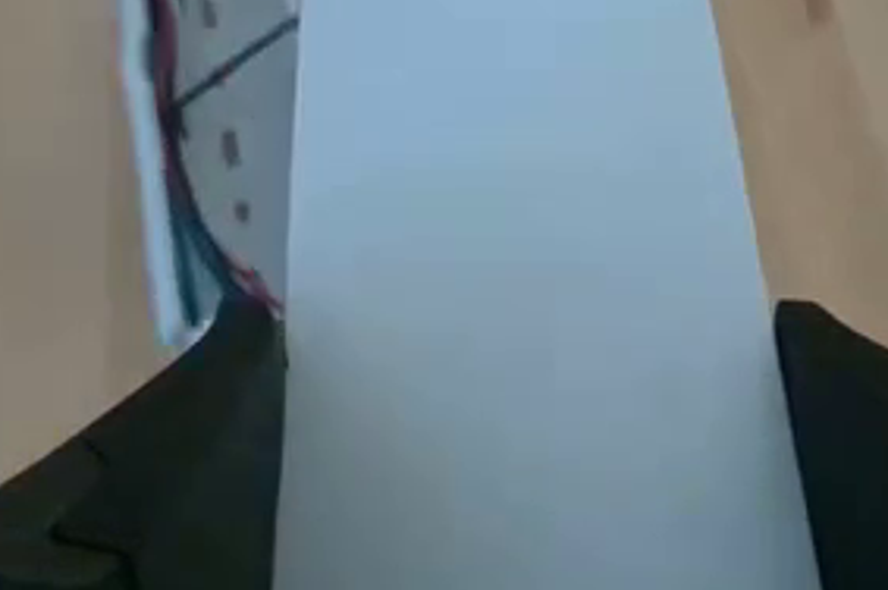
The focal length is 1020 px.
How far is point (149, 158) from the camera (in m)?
0.313
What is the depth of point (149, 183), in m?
0.310
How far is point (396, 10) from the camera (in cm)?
12.8
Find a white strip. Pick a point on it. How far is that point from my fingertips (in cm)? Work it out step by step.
Where the fingertips would meet: pixel (544, 356), depth ≈ 10.9 cm
White strip: pixel (550, 572), depth ≈ 9.5 cm
Ahead = object depth - fingertip depth = 9.5 - 10.9 = -1.4 cm
Right of the fingertips ≈ -0.1 cm
Down from the fingertips ≈ 1.8 cm
Total distance = sqrt(ahead^2 + right^2 + down^2) = sqrt((-1.4)^2 + (-0.1)^2 + 1.8^2) = 2.3 cm
